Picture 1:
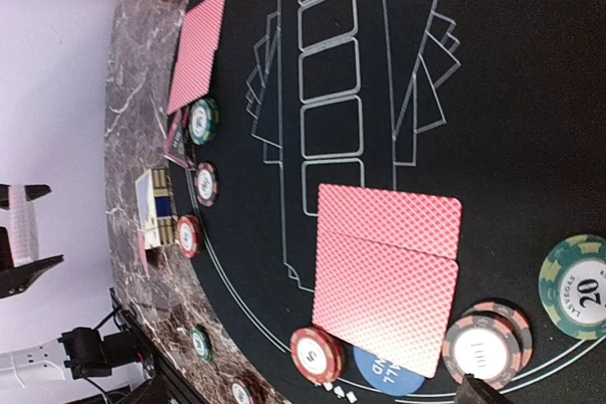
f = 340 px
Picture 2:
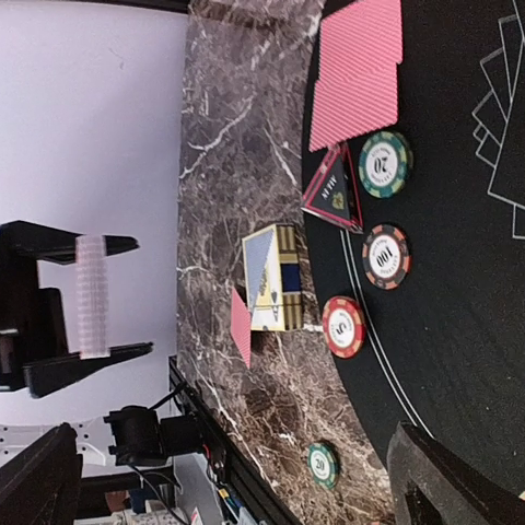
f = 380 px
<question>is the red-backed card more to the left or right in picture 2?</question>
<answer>right</answer>
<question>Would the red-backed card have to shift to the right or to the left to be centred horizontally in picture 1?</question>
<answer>left</answer>
